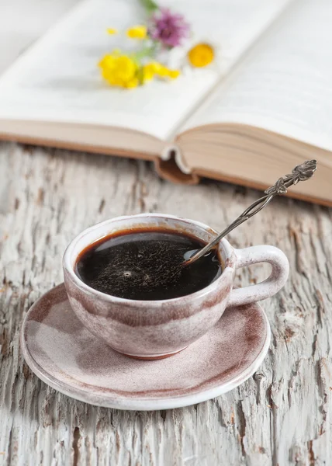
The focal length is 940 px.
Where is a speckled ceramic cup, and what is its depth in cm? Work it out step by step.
Pixel: (173, 313)
Opposite edges: (72, 307), (288, 272)
Size in the image = sqrt((288 - 72)^2 + (307 - 272)^2) = 219 px
Real size ≈ 11.2 cm
Distance from the camera = focal length * real size / size in the image = 940 * 11.2 / 219 = 48.1 cm
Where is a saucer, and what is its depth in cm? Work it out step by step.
Pixel: (135, 377)
Opposite edges: (23, 353), (261, 363)
Size in the image = sqrt((261 - 23)^2 + (363 - 353)^2) = 238 px
Real size ≈ 12.5 cm
Distance from the camera = focal length * real size / size in the image = 940 * 12.5 / 238 = 49.4 cm
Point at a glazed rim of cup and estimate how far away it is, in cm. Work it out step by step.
Pixel: (126, 221)
Opposite edges: (64, 254), (230, 246)
Size in the image = sqrt((230 - 64)^2 + (254 - 246)^2) = 166 px
Real size ≈ 9.1 cm
Distance from the camera = focal length * real size / size in the image = 940 * 9.1 / 166 = 51.5 cm
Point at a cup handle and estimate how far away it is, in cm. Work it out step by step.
Pixel: (265, 284)
Opposite edges: (239, 305), (277, 248)
Size in the image = sqrt((277 - 239)^2 + (305 - 248)^2) = 69 px
Real size ≈ 3.8 cm
Distance from the camera = focal length * real size / size in the image = 940 * 3.8 / 69 = 51.8 cm
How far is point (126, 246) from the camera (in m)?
0.520
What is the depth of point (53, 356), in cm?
49.6
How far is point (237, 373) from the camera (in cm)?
48.0
